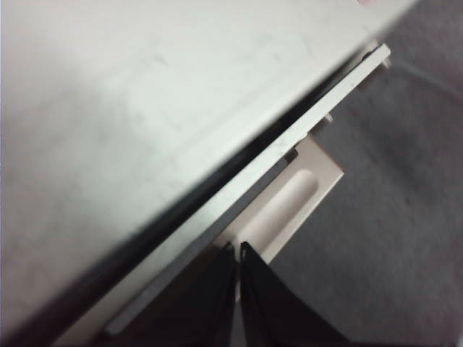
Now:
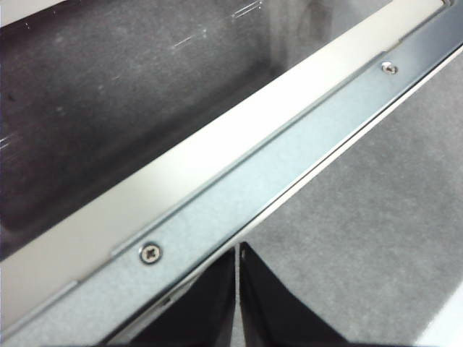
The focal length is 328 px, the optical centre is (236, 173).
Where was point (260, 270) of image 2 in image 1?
on the gripper
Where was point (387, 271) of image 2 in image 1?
out of view
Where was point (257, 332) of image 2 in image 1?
on the gripper
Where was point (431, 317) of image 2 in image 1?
out of view
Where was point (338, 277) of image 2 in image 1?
out of view
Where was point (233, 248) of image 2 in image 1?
on the gripper
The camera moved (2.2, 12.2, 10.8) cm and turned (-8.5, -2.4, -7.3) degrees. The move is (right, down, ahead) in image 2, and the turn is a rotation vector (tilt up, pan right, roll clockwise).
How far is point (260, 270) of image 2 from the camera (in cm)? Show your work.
Match in image 1: it moves with the camera, so can't triangulate
Depth ≈ 9.6 cm
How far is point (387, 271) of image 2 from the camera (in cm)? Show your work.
Match in image 1: out of view, so can't triangulate
Depth ≈ 21.9 cm
